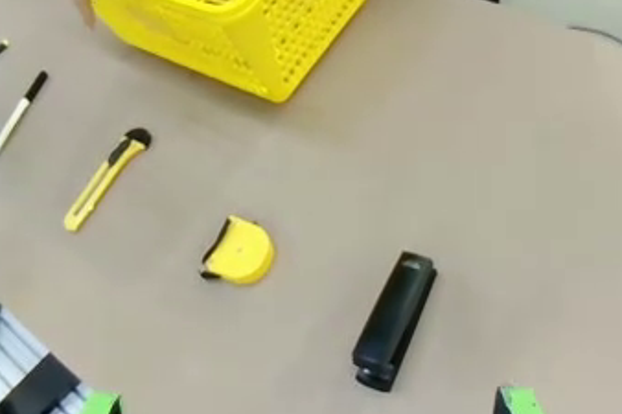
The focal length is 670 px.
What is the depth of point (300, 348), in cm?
59.0
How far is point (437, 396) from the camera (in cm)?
53.7
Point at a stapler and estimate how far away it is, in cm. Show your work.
Location: (396, 321)
Edges: (366, 384), (418, 254)
Size in pixels = √((418 − 366)² + (384 − 254)²) = 140 px
Actual size ≈ 11.9 cm
Depth = focal length × actual size ÷ size in pixels = 670 × 11.9 ÷ 140 = 57.0 cm
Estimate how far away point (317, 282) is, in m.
0.618
